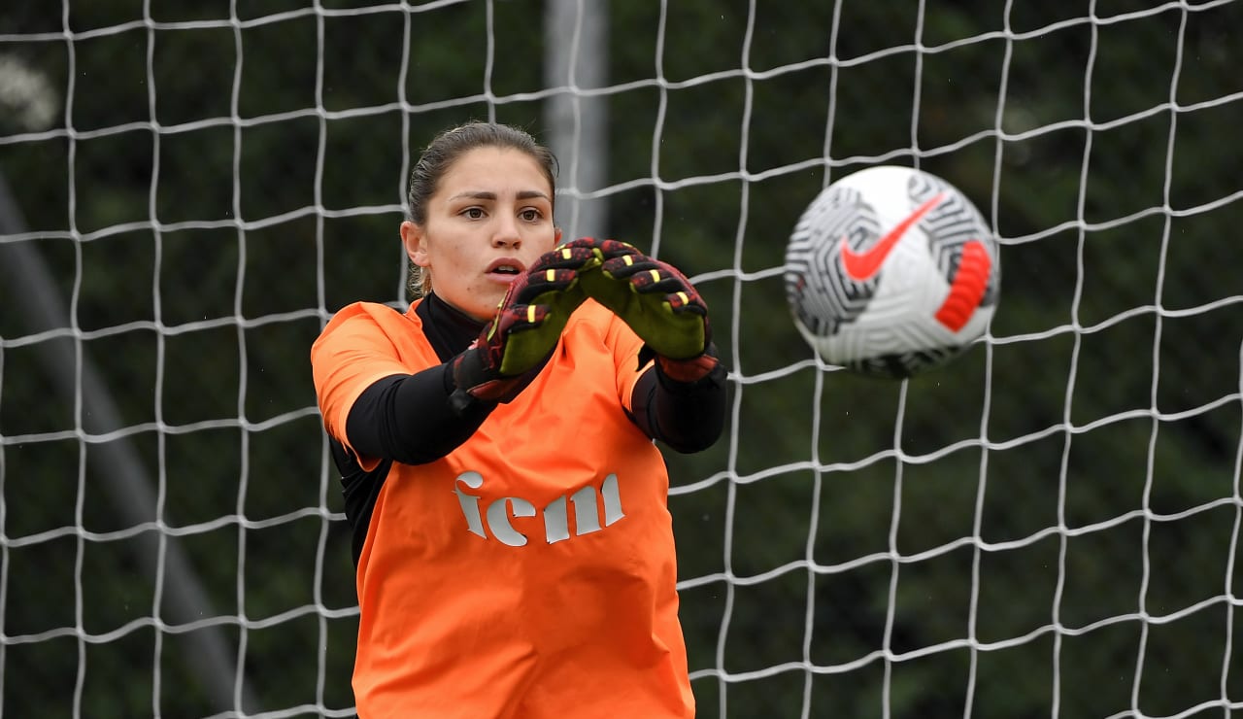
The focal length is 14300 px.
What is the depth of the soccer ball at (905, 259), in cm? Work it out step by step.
Endpoints: (783, 271), (999, 271)
Real size ≈ 21.7 cm
Size in pixels = 999 - 783 = 216 px
Distance = focal length × real size / size in pixels = 14300 × 21.7 / 216 = 1436.6 cm
